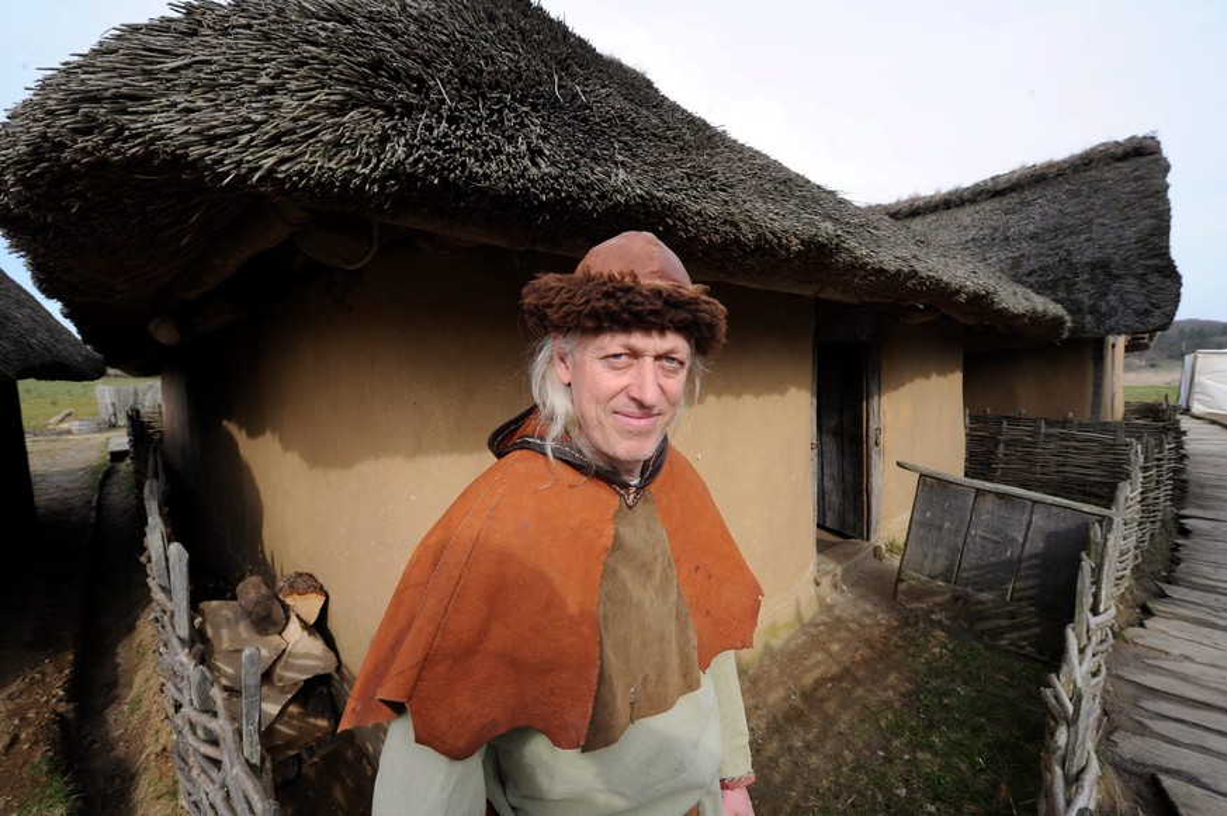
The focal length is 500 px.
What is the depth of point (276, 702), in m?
2.494
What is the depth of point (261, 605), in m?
2.672
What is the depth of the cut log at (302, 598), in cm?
274.4
